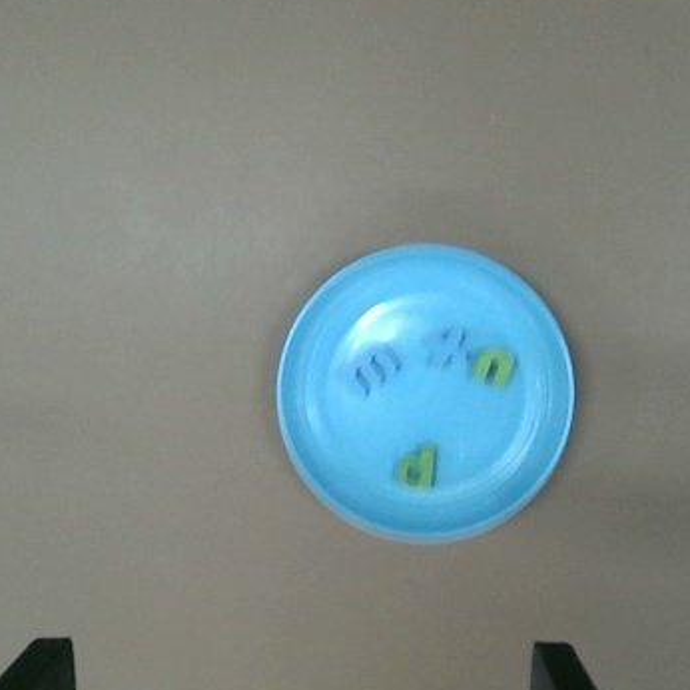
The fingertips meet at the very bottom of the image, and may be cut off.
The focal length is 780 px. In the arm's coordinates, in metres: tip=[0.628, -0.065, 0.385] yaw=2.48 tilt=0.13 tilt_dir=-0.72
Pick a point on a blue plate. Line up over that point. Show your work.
Blue plate: at (427, 383)
Going straight down, the gripper lands at: (407, 437)
Error right in the image ≈ 0.015 m
Error up in the image ≈ 0.038 m
Image right, in the arm's axes = (cos(yaw), sin(yaw)) = (cos(2.48), sin(2.48)) = (-0.789, 0.614)
Image up, in the arm's axes = (-sin(yaw), cos(yaw)) = (-0.614, -0.789)
Move = error right × image right + error up × image up = 0.015 × (-0.789, 0.614) + 0.038 × (-0.614, -0.789) = (-0.035, -0.021) m
Goal = tip + move = (0.628, -0.065) + (-0.035, -0.021) = (0.593, -0.086) m
Distance to move = √((-0.035)² + (-0.021)²) = 0.041 m
Lined up already (within 0.02 m)? 0.041 ≥ 0.02, so no
